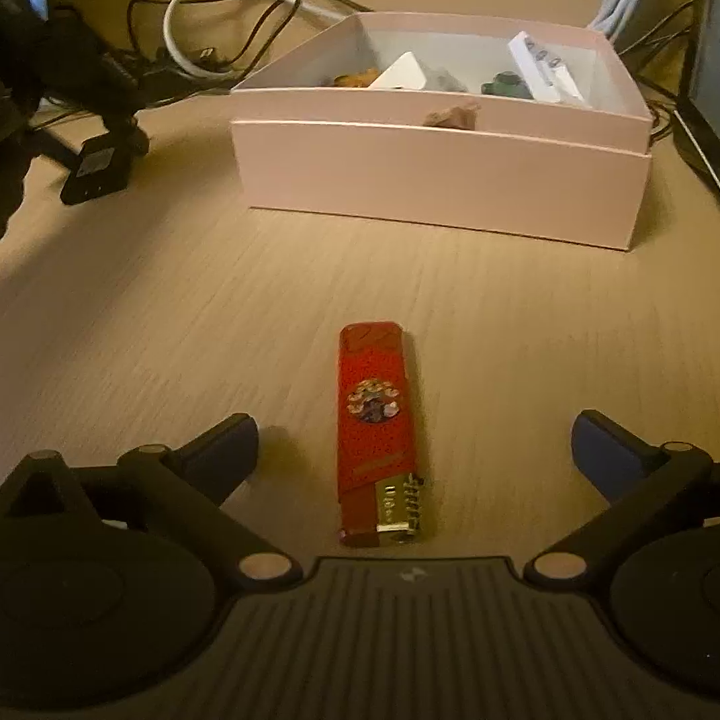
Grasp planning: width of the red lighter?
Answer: approx. 0.022 meters
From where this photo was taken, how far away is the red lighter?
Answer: approx. 0.137 meters
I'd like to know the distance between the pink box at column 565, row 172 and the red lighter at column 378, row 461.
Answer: approx. 0.144 meters
